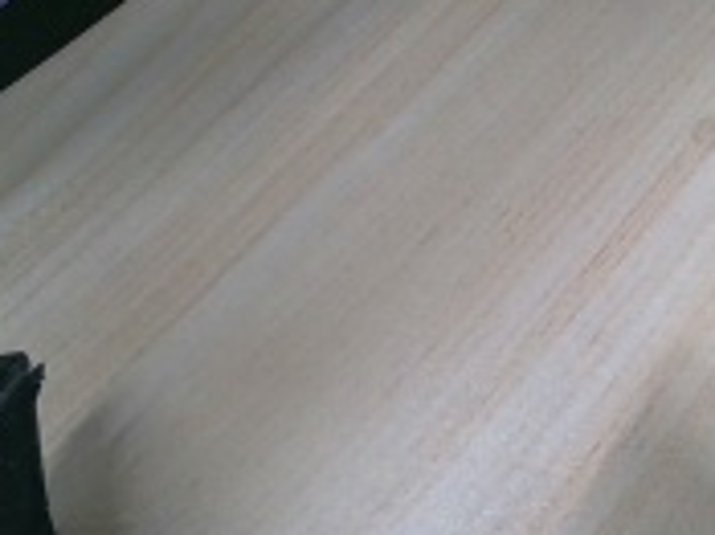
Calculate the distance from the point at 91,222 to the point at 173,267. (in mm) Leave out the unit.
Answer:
14
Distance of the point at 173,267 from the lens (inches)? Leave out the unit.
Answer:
4.6
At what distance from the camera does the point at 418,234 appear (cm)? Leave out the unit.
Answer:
12.2
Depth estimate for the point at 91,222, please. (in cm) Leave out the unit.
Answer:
12.1
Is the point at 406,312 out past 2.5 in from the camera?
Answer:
yep
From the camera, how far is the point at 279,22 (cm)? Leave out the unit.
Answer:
14.2
